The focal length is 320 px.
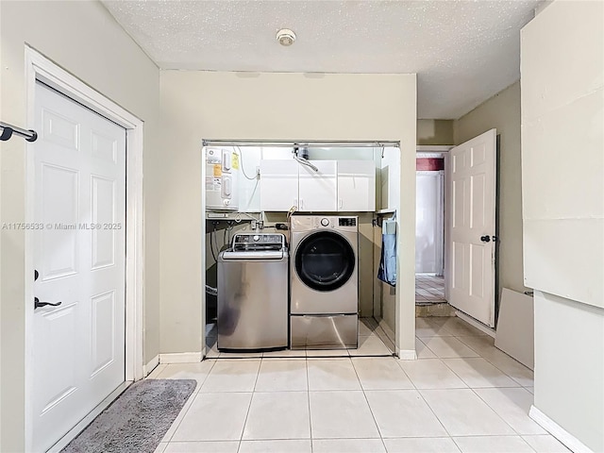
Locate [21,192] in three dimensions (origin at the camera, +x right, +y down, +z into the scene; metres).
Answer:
(-1.20, -0.15, 1.36)

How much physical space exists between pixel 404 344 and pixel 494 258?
4.36 feet

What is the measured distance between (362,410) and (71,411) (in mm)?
1722

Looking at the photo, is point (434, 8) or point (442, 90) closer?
point (434, 8)

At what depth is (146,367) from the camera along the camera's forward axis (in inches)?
98.7

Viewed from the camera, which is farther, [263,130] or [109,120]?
[263,130]

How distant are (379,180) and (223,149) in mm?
1931

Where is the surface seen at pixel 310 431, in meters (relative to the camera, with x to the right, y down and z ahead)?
(0.05, 1.17, 1.81)

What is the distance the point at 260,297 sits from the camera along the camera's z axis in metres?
2.92

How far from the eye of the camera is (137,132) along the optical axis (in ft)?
7.82

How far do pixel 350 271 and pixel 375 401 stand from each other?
1156 millimetres

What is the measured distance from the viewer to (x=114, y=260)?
2.24 m

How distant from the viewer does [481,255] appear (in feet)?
11.0

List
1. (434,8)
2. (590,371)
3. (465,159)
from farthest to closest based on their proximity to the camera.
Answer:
(465,159), (434,8), (590,371)

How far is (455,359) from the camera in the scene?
2.79 metres

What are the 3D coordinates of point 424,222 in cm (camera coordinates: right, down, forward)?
(253, -9, 658)

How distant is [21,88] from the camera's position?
1.34 metres

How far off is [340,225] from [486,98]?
7.02ft

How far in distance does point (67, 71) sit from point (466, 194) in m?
3.68

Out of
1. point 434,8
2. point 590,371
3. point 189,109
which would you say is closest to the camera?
point 590,371

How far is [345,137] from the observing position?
2.78 m

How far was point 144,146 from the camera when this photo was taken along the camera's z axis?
97.1 inches

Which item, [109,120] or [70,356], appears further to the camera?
[109,120]
